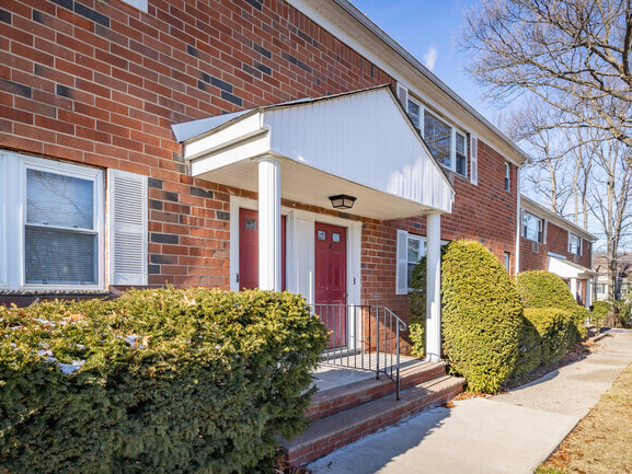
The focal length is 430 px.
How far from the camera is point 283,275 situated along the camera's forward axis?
6222 mm

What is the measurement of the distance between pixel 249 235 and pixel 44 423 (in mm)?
3777

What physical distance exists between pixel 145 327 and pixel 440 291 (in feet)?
17.3

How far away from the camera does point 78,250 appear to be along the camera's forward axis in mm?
3918

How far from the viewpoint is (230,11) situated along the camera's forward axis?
5.22 metres

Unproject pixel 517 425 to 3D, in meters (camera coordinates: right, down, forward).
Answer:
(2.43, 2.27, 5.15)

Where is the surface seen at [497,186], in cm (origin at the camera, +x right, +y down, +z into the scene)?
(527, -146, 1239)

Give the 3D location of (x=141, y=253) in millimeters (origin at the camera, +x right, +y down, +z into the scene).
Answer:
(-1721, 163, 4246)

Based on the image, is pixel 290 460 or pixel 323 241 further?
pixel 323 241

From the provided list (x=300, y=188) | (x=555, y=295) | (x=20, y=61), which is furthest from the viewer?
(x=555, y=295)

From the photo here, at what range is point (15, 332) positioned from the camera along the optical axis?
2.07 m

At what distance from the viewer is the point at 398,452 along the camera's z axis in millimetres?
4202

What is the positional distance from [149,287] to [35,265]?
1005 mm

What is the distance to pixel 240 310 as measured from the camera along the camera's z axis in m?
2.93

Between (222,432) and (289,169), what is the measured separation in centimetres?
271

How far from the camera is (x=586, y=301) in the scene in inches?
919

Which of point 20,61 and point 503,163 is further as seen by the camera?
point 503,163

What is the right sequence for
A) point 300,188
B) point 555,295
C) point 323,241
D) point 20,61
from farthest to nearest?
point 555,295 → point 323,241 → point 300,188 → point 20,61

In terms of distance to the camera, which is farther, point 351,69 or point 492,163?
point 492,163

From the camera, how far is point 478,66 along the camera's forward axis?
11.5 meters

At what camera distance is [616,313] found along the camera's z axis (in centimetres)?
2504

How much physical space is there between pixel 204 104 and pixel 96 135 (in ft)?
4.36

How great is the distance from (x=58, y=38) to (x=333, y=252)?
4653 millimetres
